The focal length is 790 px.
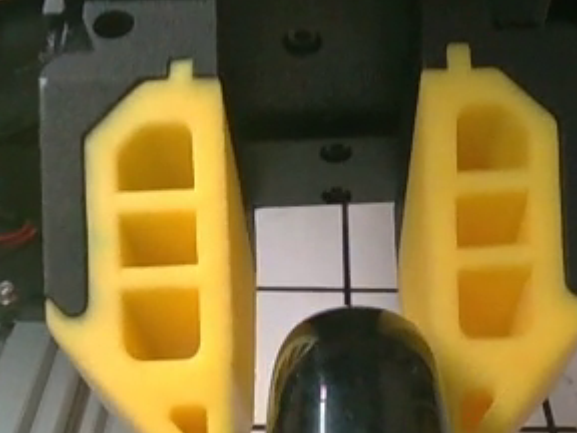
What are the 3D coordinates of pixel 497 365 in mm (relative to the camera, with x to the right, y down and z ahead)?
(29, 20, 105)

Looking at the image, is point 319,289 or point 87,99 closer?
point 87,99

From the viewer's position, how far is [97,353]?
0.108 metres

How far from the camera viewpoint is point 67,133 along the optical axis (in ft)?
0.385

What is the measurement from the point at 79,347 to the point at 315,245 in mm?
386

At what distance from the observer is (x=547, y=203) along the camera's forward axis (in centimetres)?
11.3

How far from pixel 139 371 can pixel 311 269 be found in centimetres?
36.8

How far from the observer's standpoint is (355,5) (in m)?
0.135

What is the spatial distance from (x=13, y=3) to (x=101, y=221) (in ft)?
1.097

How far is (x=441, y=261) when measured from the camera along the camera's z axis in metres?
0.111

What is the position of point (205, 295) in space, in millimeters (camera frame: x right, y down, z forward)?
(-11, 11, 109)

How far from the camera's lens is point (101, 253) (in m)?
0.111

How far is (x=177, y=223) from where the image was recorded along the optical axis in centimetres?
11.5

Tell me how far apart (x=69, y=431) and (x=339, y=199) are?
0.271m

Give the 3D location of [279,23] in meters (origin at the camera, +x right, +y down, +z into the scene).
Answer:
(-0.001, -0.032, 0.137)

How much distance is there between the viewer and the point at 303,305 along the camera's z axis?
17.70 inches

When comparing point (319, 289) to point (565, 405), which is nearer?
point (565, 405)

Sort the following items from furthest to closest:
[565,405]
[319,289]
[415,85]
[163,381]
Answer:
[319,289]
[565,405]
[415,85]
[163,381]

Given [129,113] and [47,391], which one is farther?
[47,391]

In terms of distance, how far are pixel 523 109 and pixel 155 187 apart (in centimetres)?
5.7

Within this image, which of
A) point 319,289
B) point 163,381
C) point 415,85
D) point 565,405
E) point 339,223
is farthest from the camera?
point 339,223

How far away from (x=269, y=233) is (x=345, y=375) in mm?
424

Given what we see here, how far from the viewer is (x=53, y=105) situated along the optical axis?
0.119 meters
